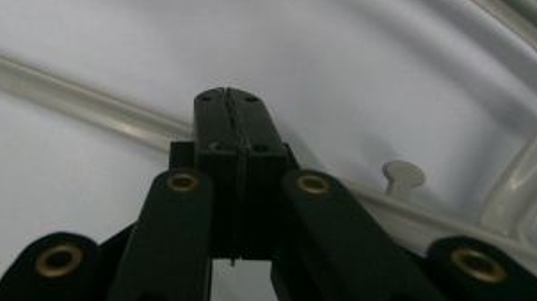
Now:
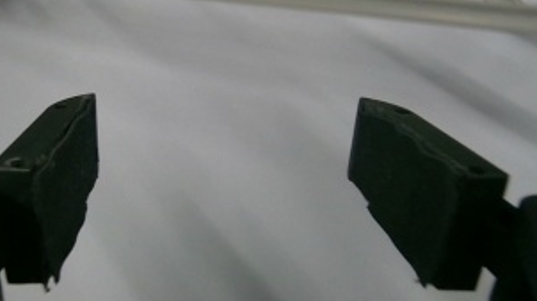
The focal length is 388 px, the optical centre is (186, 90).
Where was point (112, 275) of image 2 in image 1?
out of view
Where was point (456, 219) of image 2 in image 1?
on the gripper
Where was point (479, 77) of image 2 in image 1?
out of view
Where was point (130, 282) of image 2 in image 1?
out of view
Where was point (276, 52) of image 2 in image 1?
out of view
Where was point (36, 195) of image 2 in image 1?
on the gripper
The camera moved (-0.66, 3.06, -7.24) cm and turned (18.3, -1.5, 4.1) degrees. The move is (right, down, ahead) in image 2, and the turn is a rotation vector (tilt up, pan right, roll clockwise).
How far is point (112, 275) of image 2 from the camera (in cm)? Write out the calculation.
Match in image 1: out of view, so can't triangulate
Depth: about 15.4 cm
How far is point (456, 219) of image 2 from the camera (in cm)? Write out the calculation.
Match in image 1: it moves with the camera, so can't triangulate
Depth: about 6.7 cm
